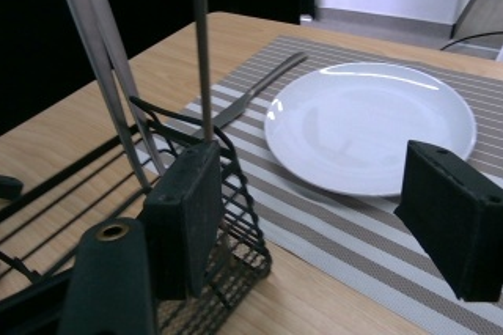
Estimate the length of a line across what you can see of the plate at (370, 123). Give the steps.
Real size ≈ 19.7 cm
Edges: (264, 129), (477, 129)
Apparent size = 477 − 264 = 213 px
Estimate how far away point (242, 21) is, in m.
0.593
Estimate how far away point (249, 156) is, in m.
0.347
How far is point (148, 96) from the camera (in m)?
0.456
